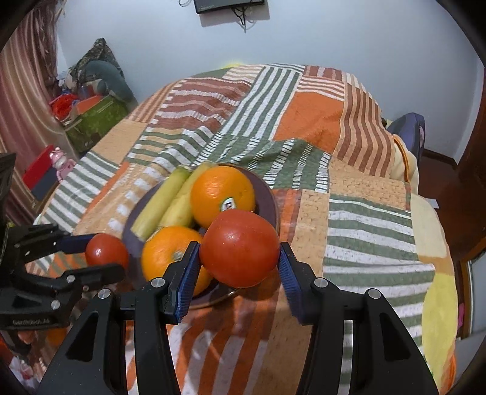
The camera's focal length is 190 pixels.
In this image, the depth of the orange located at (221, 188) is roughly 16.5 cm.
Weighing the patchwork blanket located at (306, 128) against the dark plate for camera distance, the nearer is the dark plate.
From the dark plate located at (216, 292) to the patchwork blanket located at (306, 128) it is 27.9 cm.
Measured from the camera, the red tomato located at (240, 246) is 9.3 cm away.
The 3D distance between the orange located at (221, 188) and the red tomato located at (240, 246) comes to 8.1 cm.
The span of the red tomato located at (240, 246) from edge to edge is 4.3 cm.
